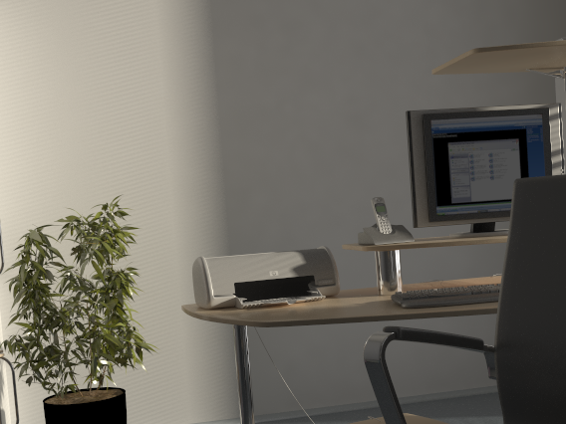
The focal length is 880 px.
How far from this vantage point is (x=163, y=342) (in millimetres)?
4257

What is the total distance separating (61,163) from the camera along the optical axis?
419 centimetres

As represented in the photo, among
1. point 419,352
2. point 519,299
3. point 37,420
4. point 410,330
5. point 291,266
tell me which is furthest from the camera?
point 419,352

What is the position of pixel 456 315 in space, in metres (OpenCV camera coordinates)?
(0.44, 0.26, 2.20)

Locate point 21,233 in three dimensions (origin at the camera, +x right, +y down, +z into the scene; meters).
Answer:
(-1.19, 0.10, 4.16)

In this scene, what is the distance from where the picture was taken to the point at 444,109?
2830mm

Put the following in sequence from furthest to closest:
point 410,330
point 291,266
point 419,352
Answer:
point 419,352 → point 291,266 → point 410,330

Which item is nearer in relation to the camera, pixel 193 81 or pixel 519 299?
pixel 519 299

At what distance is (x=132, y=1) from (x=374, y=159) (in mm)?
1369

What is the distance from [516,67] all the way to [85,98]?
208cm

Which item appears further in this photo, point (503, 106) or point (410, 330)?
point (503, 106)

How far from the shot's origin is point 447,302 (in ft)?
7.57

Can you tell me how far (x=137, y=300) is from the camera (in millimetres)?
4236

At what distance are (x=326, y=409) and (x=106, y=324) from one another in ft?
3.90

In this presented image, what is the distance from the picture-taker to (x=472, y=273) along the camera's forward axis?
452 cm

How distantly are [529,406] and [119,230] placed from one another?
8.35 ft

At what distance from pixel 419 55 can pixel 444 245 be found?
2.04 meters

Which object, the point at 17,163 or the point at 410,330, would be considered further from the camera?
the point at 17,163

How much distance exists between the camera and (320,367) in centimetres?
438

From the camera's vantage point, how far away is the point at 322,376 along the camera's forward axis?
4.38m

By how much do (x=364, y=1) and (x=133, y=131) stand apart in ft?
4.29

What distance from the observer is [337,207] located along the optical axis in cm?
441

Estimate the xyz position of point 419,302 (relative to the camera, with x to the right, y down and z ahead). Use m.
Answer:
(0.36, 0.24, 2.33)
